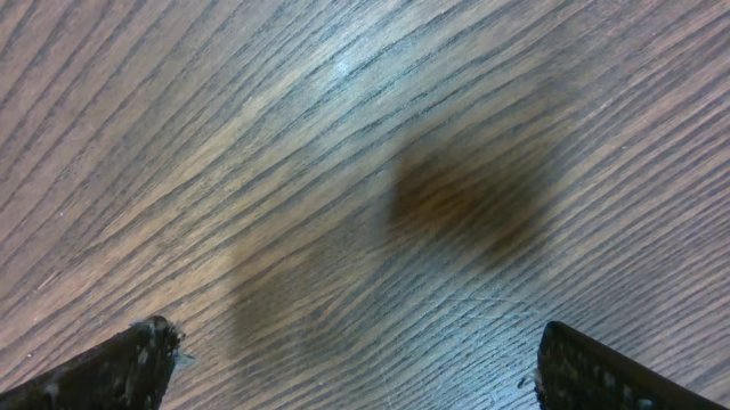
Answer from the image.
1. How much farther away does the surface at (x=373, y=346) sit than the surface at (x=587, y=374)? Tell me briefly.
The surface at (x=373, y=346) is farther by 2.4 inches.
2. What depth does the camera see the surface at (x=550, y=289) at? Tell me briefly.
Depth: 5.0 inches.
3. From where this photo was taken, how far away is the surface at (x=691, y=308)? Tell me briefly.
Close to 4.8 inches.
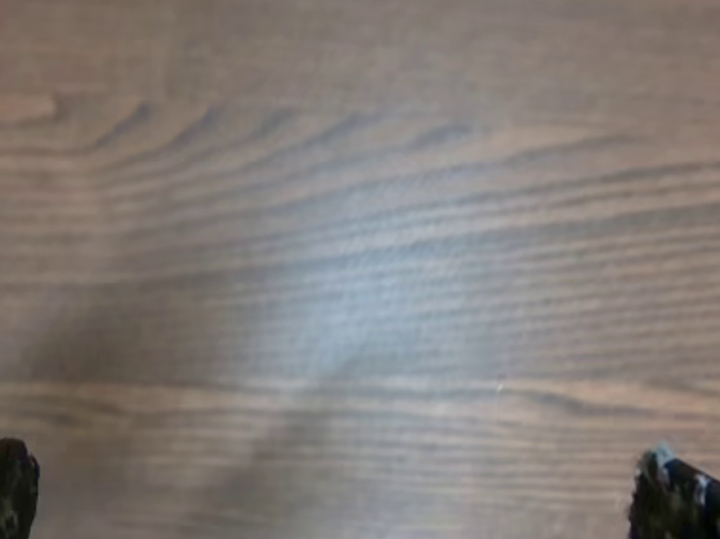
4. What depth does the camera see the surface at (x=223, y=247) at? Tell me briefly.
Depth: 10.5 inches.
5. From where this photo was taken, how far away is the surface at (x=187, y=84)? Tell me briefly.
Close to 10.7 inches.
